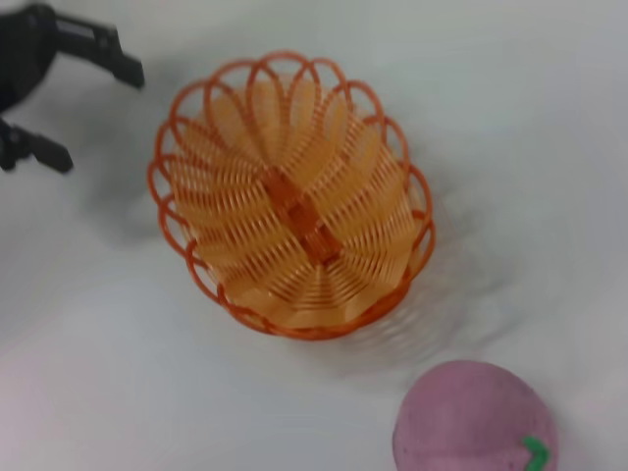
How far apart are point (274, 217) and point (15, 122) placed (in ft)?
0.729

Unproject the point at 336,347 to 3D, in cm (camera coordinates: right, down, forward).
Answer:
(0.8, 5.4, 28.9)

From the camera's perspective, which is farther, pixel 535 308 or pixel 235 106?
pixel 235 106

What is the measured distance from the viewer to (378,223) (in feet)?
0.983

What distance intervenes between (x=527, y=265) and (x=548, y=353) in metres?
0.044

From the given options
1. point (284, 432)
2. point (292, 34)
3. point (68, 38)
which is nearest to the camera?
point (284, 432)

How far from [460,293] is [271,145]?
0.139m

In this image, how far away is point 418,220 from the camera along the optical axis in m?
0.276

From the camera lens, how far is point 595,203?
297 mm

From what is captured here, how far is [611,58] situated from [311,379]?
244mm

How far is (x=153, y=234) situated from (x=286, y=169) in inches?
3.38

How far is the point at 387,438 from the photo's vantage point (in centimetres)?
26.5

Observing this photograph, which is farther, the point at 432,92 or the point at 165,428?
the point at 432,92

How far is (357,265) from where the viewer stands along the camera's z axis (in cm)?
29.6

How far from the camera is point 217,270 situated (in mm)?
290

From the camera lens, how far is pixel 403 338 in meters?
0.285

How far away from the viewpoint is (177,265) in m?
0.332

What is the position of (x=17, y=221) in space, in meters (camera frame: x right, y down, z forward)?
(-0.189, -0.010, 0.374)

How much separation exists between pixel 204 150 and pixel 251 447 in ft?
0.545

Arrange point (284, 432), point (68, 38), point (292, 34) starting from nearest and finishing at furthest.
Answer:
point (284, 432) < point (68, 38) < point (292, 34)

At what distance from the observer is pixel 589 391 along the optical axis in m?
0.257

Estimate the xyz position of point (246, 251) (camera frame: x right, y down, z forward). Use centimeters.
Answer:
(-3.9, 0.8, 31.3)

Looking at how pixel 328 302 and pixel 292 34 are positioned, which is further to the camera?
pixel 292 34
